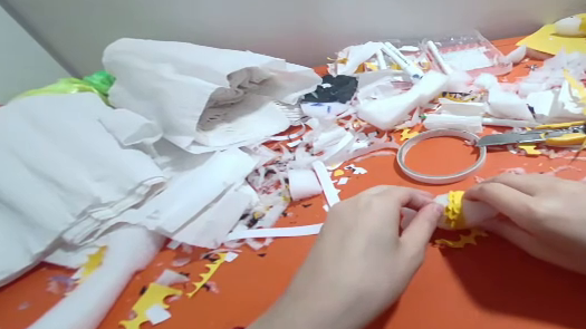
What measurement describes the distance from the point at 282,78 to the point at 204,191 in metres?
0.218

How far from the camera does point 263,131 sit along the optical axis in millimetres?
426

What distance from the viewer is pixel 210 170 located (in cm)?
37.3

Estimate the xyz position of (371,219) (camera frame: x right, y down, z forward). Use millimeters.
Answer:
(40, 38, 186)

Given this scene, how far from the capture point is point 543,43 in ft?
1.261

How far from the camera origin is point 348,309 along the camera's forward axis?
0.538 ft

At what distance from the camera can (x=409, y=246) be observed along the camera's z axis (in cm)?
19.4

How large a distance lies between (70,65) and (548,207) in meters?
0.739

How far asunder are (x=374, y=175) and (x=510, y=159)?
12.8 cm

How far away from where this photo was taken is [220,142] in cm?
40.6

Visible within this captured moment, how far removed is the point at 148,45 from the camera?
475 mm

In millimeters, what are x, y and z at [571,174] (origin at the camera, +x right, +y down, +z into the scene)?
(221, 16, 236)

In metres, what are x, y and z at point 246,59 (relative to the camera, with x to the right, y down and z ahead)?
(-0.045, -0.143, 0.383)

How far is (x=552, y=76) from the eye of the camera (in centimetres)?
33.0

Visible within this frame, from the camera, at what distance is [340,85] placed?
0.448 meters
